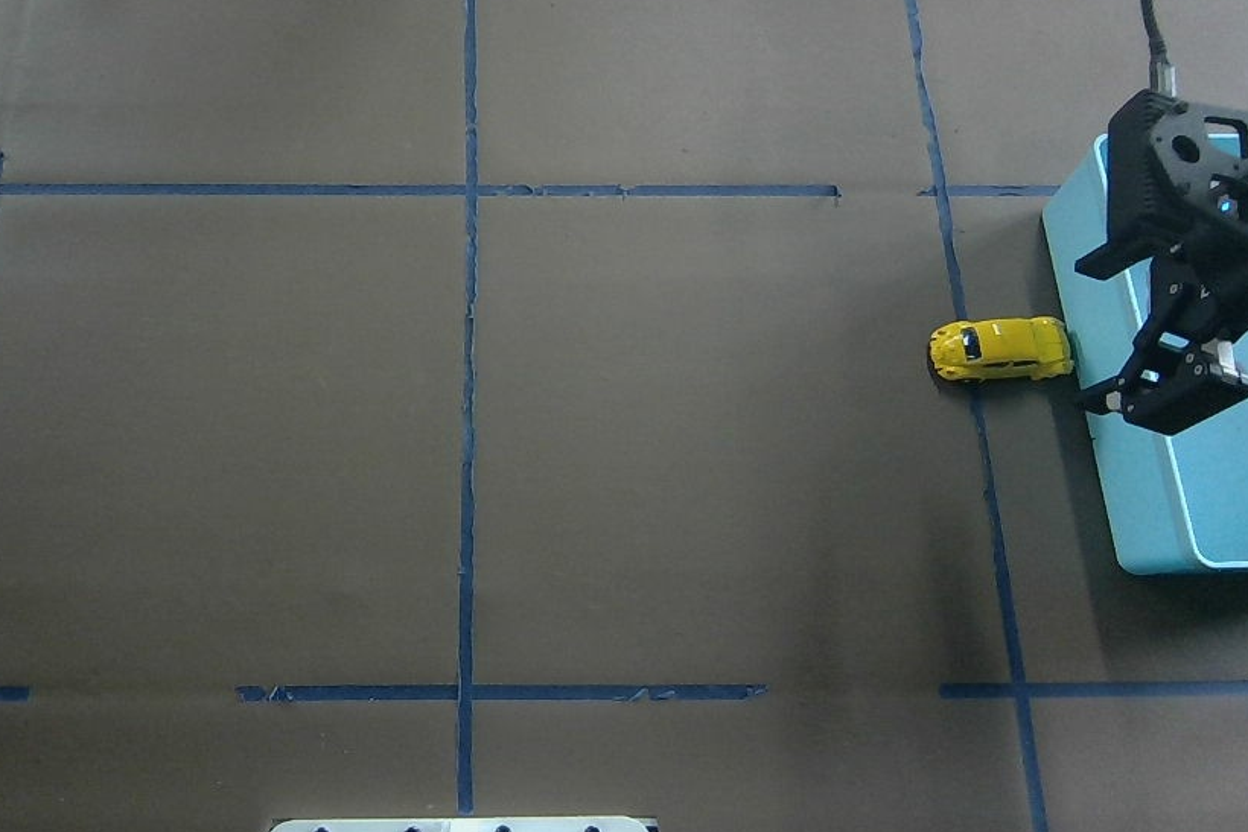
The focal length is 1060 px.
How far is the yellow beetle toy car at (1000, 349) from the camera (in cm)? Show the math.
Actual size ≈ 10.5 cm
Edge pixels: (930, 349), (1070, 349)
Size in the image = 1070 - 930 = 140 px
Distance from the camera = focal length × actual size / size in the image = 1060 × 10.5 / 140 = 79.5 cm
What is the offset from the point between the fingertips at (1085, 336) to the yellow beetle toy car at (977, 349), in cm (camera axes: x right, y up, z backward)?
0.8, -1.2, -16.2
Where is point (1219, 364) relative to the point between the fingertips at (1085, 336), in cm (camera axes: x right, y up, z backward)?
0.1, -1.1, 11.9
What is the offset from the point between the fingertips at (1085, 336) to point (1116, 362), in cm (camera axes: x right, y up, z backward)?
9.6, -2.1, -13.3
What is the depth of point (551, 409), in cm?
83.0
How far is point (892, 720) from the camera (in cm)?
75.5
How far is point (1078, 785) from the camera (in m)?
0.739
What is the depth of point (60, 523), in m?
0.796
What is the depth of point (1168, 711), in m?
0.758
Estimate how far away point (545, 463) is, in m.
0.819
